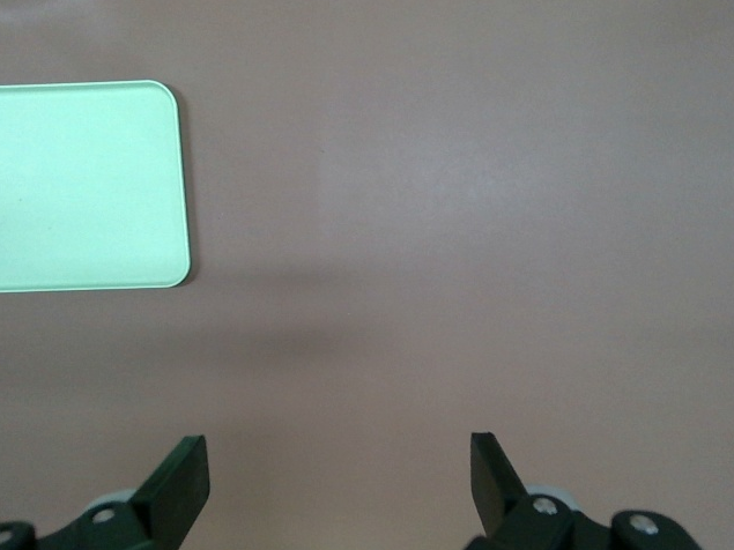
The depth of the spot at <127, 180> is 58.7 cm.
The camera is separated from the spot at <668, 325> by 59.3 cm.
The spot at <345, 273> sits 59.8 cm from the camera.
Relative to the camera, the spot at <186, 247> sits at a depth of 59.5 cm.
